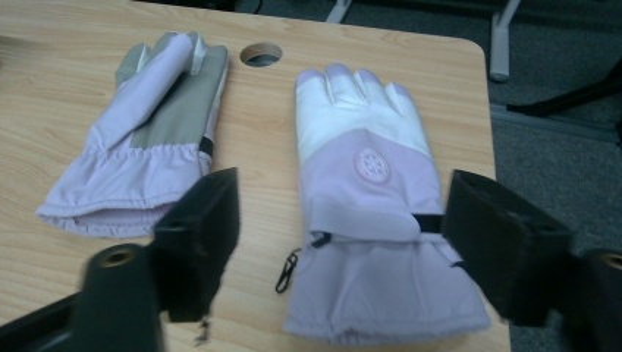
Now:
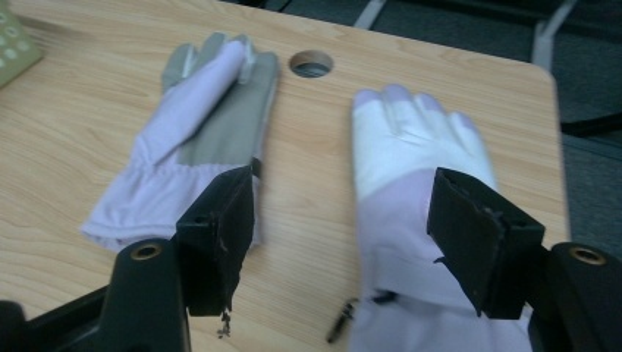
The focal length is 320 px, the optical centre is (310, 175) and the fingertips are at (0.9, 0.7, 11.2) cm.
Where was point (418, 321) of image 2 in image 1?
[352, 259]
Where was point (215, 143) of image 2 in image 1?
[167, 127]
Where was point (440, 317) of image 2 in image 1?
[371, 252]
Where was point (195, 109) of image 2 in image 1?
[146, 97]
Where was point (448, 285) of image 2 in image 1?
[378, 224]
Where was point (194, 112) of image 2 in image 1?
[145, 100]
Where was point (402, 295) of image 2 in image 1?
[335, 235]
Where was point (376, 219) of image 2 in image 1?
[314, 176]
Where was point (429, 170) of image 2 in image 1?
[362, 130]
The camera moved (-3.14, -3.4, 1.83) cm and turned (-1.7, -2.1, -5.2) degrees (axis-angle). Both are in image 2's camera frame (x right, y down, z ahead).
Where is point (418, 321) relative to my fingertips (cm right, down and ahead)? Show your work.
In image 1: (352, 259)
Lens distortion: small
With the camera's turn undone = (352, 259) rotated by (1.7, 2.1, 5.2) degrees = (356, 253)
Disparity in y = 253 - 321 = -68 px
Pixels from centre = 253 - 175 = 78 px
Depth = (focal length * move down - pixels from centre * move ahead) / disparity = (320 * (-3.4) - 78 * 1.83) / (-68) = (-1088 - 142.74) / (-68) = -1230.74 / (-68) = 18.1 cm
Right of the camera ~ 6.2 cm
Down from the camera ~ 8.4 cm
From the fingertips = (right, down, depth) - fingertips = (6.2, 8.4, 18.1) - (0.9, 0.7, 11.2) = (5.3, 7.7, 6.9) cm
Is that point where the fingertips would close? no
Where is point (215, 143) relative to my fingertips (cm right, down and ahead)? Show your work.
In image 1: (167, 127)
Lens distortion: small
With the camera's turn undone = (167, 127) rotated by (1.7, 2.1, 5.2) degrees = (185, 106)
Disparity in y = 106 - 143 = -37 px
Pixels from centre = 106 - 175 = -69 px
Depth = (focal length * move down - pixels from centre * move ahead) / disparity = (320 * (-3.4) - (-69) * 1.83) / (-37) = (-1088 - (-126.27)) / (-37) = -961.73 / (-37) = 26.0 cm
Right of the camera = (x - centre x) * depth / focal length = (215 - 310) * 26.0 / 320 = -7.7 cm
Down from the camera = (y - centre y) * depth / focal length = (143 - 175) * 26.0 / 320 = -2.6 cm
From the fingertips = (right, down, depth) - fingertips = (-7.7, -2.6, 26.0) - (0.9, 0.7, 11.2) = (-8.6, -3.3, 14.8) cm
Is that point where the fingertips would close? no
